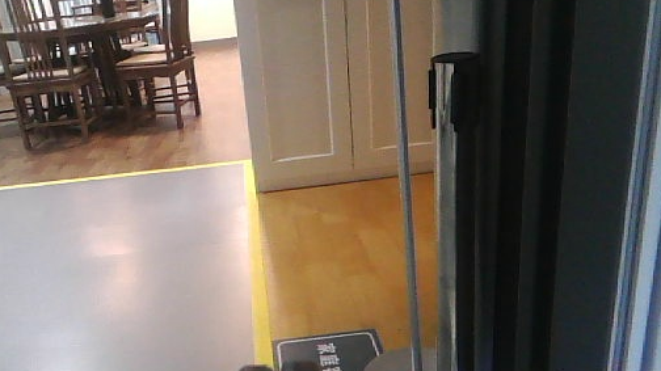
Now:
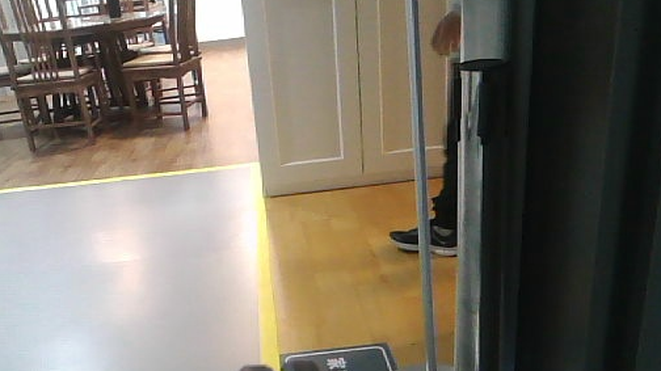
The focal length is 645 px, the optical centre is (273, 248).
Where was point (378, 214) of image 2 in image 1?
[366, 208]
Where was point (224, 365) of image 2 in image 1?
[219, 351]
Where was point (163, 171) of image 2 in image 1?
[157, 168]
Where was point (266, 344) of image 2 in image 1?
[259, 331]
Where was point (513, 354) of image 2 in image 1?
[491, 333]
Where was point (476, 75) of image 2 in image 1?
[450, 67]
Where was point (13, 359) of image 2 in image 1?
[12, 349]
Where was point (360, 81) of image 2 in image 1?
[349, 79]
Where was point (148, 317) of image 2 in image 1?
[144, 308]
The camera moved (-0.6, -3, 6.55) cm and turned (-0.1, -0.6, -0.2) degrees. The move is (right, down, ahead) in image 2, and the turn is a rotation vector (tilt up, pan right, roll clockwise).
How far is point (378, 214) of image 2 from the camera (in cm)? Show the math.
Match in image 1: (366, 208)
Lens distortion: small
With the camera's turn undone = (366, 208) rotated by (0.1, 0.6, 0.2) degrees = (373, 207)
Shift in y = 207 - 214 = -7 px, too small to triangulate
Depth by eye ≈ 268.3 cm
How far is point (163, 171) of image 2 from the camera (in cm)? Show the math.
Match in image 1: (157, 168)
Lens distortion: small
With the camera's turn undone = (157, 168) rotated by (0.1, 0.6, 0.2) degrees = (164, 167)
Shift in y = 167 - 171 = -4 px, too small to triangulate
Depth by eye ≈ 358.0 cm
